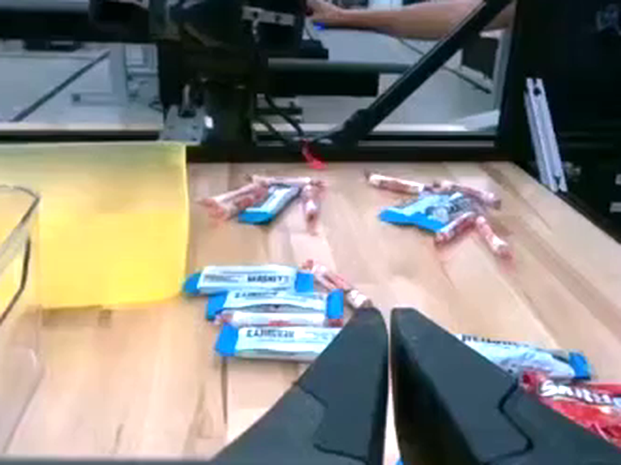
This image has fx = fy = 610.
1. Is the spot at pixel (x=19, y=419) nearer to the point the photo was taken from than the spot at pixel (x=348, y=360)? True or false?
False.
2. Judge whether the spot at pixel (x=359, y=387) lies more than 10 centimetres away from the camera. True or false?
False.
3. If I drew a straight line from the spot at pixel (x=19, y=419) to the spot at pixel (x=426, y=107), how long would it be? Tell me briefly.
77.6 centimetres or so.
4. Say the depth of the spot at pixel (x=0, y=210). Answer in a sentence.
Its depth is about 36.2 centimetres.
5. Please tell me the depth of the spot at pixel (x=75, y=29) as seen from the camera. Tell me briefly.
About 100.8 centimetres.
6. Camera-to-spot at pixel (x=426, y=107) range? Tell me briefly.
Estimated at 96.1 centimetres.
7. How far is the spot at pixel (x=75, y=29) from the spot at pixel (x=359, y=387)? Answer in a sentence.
I get 107.3 centimetres.
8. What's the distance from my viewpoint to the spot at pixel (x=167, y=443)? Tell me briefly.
Close to 31.7 centimetres.
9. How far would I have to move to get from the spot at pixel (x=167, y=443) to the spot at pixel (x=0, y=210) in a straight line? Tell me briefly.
Straight line: 16.9 centimetres.
